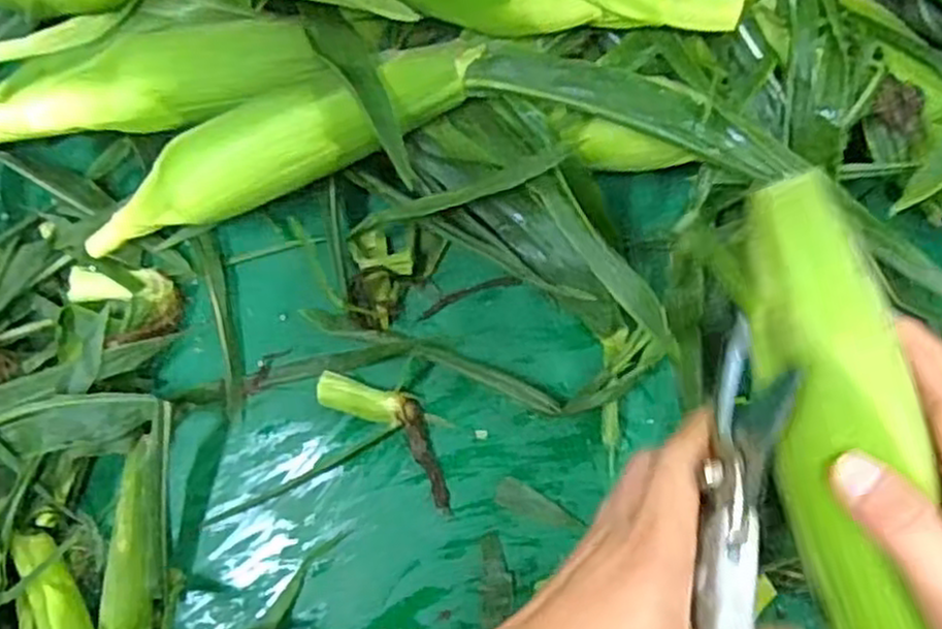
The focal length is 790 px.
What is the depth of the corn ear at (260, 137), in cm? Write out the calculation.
Endpoints: (97, 230), (474, 60)
Real span: about 25.2 cm
Span in the image = sqrt((474 - 97)^2 + (230 - 60)^2) = 414 px
Distance = focal length * real span / span in the image = 790 * 25.2 / 414 = 48.1 cm
